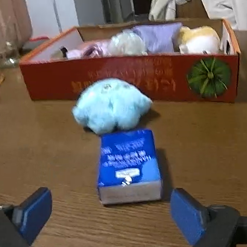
Would you say the blue tissue pack at pixel (129, 166) or the orange box at pixel (133, 81) is farther from the camera?
The orange box is deeper.
gripper aperture needed for the blue tissue pack at pixel (129, 166)?
roughly 5.3 cm
